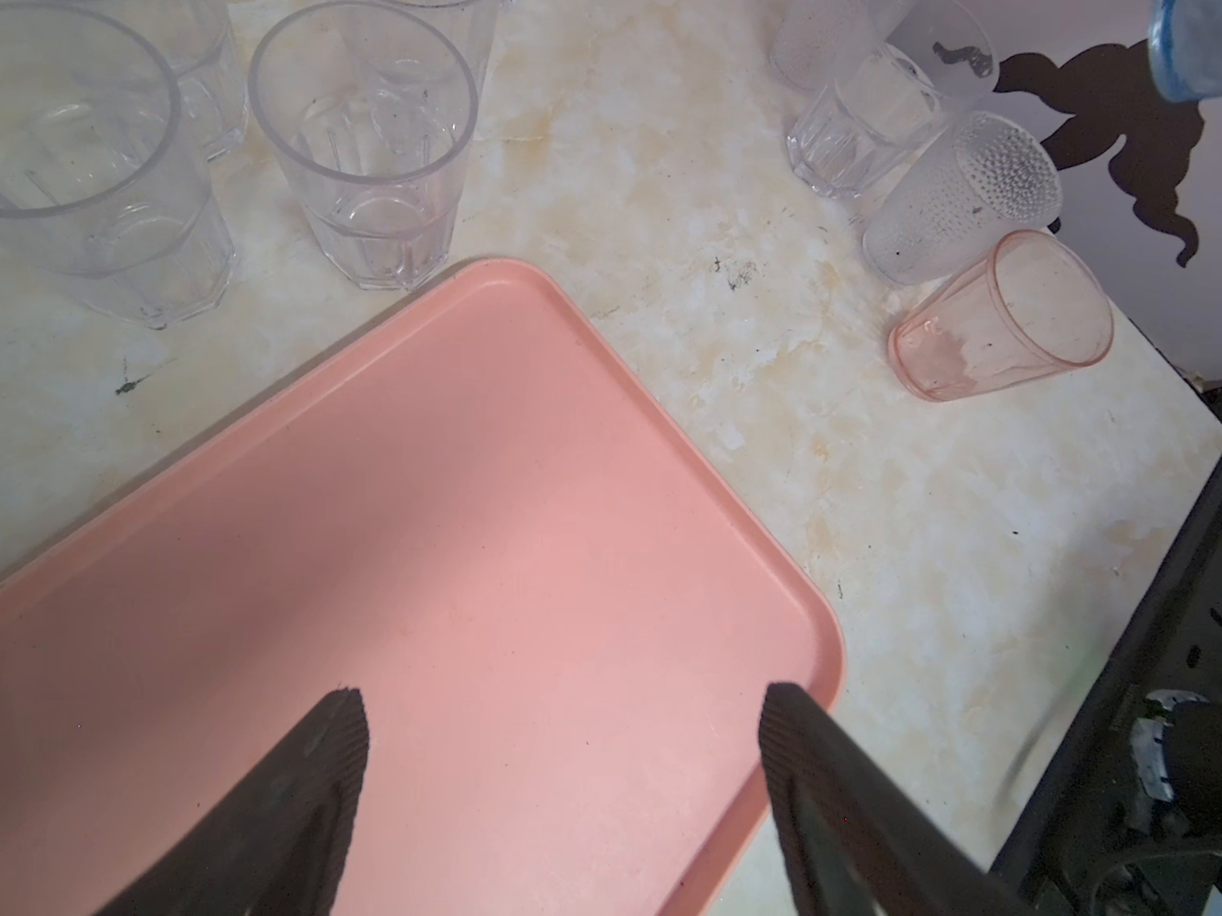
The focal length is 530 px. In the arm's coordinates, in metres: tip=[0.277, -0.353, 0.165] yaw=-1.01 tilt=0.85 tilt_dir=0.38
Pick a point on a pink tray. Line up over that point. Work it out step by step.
Pink tray: pixel (458, 533)
Where the gripper would land: (484, 670)
Offset right in the picture ≈ -0.014 m
Offset up in the picture ≈ 0.055 m
Picture right, in the arm's axes = (cos(yaw), sin(yaw)) = (cos(-1.01), sin(-1.01)) = (0.532, -0.847)
Picture up, in the arm's axes = (-sin(yaw), cos(yaw)) = (0.847, 0.532)
Move = offset right × picture right + offset up × picture up = -0.014 × (0.532, -0.847) + 0.055 × (0.847, 0.532) = (0.039, 0.041) m
New position = tip + move = (0.277, -0.353) + (0.039, 0.041) = (0.316, -0.312) m
Length of the move = √(0.039² + 0.041²) = 0.057 m
Lined up before the move (within 0.02 m)? 0.057 ≥ 0.02, so no
